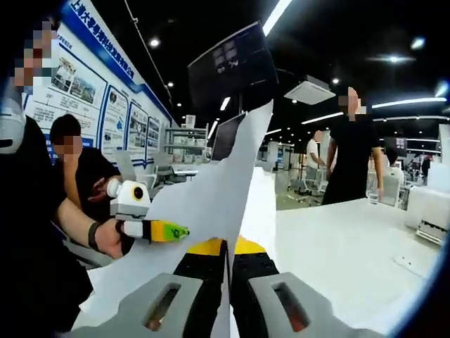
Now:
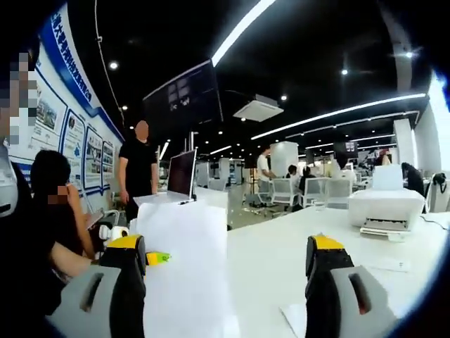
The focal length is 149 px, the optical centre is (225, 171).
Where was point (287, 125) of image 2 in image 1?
[338, 112]
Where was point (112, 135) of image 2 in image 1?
[158, 112]
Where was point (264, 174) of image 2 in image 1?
[313, 160]
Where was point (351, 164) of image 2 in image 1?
[399, 163]
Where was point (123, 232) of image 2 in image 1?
[137, 189]
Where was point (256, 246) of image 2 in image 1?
[309, 233]
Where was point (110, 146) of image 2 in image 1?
[156, 121]
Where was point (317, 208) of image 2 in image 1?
[371, 200]
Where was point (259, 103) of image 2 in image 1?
[310, 84]
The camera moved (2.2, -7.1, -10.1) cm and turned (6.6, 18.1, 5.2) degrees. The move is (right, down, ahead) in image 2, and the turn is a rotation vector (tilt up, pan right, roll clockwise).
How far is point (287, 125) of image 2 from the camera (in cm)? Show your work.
In image 1: (338, 112)
Lens distortion: too large to triangulate
Depth by eye ~ 431.8 cm
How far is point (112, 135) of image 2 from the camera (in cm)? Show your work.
In image 1: (158, 112)
Lens distortion: too large to triangulate
Depth by eye ~ 312.0 cm
